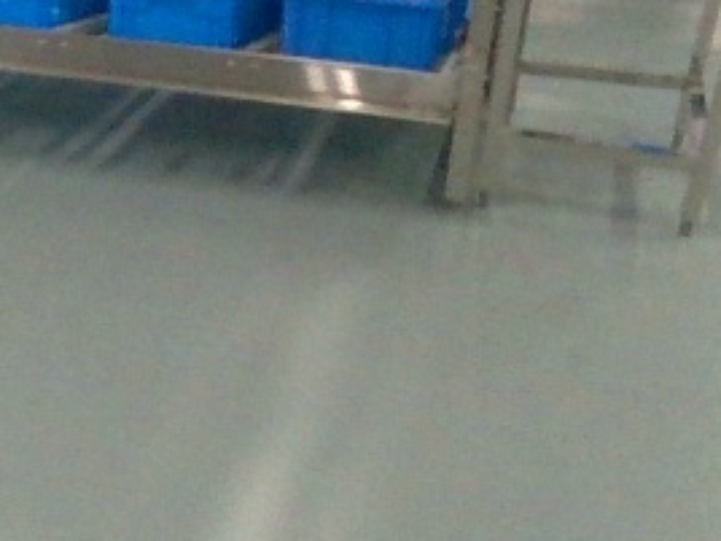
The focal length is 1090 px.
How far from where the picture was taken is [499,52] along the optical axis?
260.0cm

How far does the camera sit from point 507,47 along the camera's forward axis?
2.59m

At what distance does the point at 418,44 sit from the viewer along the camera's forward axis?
247.0 centimetres

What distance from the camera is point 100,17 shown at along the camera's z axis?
2760 mm
